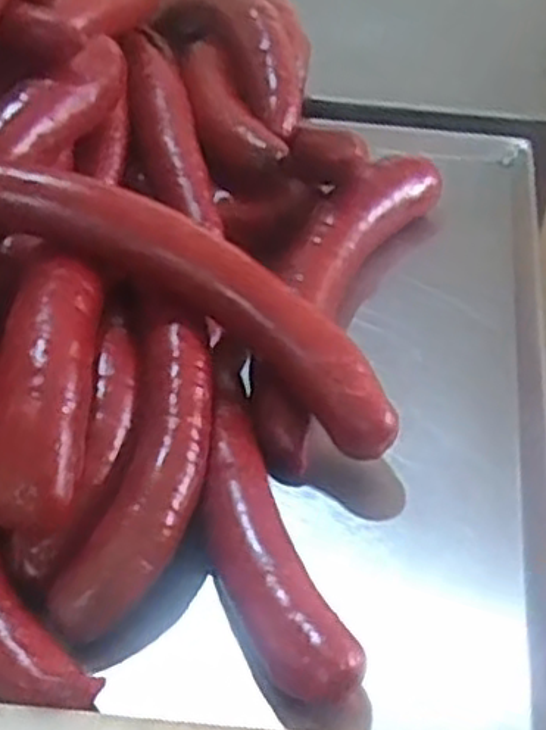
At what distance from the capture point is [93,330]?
45.6 cm

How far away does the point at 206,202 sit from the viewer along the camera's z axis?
1.892 feet

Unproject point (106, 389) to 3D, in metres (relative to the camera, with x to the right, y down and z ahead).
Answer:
(-0.082, 0.012, 0.461)

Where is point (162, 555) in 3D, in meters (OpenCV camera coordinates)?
(-0.051, 0.088, 0.421)

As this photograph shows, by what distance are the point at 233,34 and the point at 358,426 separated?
348mm

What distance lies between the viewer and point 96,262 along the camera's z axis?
1.606ft

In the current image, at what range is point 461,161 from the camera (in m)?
0.736

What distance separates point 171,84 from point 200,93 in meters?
0.020

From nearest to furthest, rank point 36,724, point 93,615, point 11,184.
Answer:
point 36,724
point 93,615
point 11,184

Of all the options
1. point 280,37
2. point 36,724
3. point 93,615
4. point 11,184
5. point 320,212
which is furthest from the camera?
point 280,37

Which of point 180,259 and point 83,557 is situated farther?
point 180,259

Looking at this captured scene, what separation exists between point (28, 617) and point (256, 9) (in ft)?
1.546

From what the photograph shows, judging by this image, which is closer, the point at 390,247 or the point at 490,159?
the point at 390,247

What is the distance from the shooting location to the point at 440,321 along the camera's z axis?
59.7cm

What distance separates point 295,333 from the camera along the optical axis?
1.590 ft

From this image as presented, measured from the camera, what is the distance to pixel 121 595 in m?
0.415

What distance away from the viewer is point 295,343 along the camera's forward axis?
0.482m

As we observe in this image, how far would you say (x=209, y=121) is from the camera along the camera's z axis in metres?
0.633

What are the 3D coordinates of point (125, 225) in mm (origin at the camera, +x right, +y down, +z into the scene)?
(-75, -70, 485)

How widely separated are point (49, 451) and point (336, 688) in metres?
0.162

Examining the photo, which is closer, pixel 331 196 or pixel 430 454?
pixel 430 454

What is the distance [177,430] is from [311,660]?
13.3 cm

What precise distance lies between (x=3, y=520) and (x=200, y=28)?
17.72 inches
